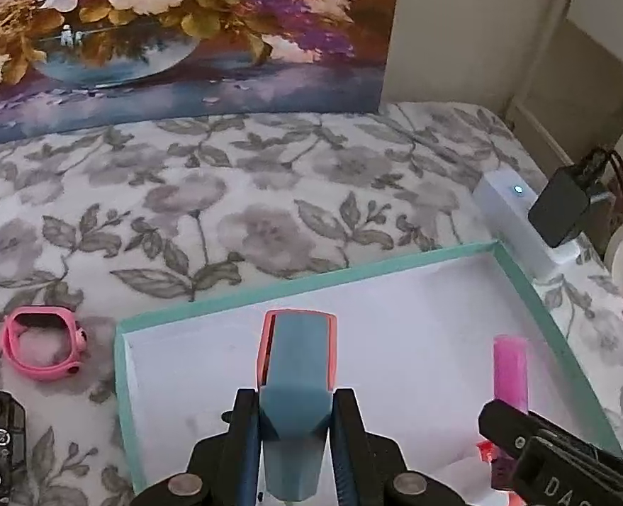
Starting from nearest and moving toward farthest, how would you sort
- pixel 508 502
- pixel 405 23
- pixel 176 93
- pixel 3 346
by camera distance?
pixel 508 502
pixel 3 346
pixel 176 93
pixel 405 23

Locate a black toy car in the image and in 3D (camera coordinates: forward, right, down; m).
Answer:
[2, 445], at (0.178, -0.171, 0.103)

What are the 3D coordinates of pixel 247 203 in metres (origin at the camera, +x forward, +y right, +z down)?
(0.356, -0.052, -0.041)

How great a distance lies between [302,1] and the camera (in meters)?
0.38

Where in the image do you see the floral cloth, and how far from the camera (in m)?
(220, 200), 0.354 m

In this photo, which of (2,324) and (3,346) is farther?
(2,324)

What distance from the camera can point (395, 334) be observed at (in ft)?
0.95

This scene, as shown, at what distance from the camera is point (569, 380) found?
0.27m

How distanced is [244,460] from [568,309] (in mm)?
354

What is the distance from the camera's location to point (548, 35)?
1.615 feet

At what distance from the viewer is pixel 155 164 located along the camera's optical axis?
37.5cm

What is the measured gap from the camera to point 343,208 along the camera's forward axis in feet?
1.20

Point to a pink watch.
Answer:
[44,346]

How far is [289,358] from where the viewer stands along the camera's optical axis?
0.360 feet

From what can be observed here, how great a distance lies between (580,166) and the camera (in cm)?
30.0

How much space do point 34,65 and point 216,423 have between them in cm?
37.9

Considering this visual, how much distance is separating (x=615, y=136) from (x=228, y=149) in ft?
2.40

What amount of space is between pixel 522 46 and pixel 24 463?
0.71 meters

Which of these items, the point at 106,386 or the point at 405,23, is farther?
the point at 405,23

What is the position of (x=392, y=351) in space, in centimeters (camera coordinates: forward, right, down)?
(28.3, 5.5, 6.5)
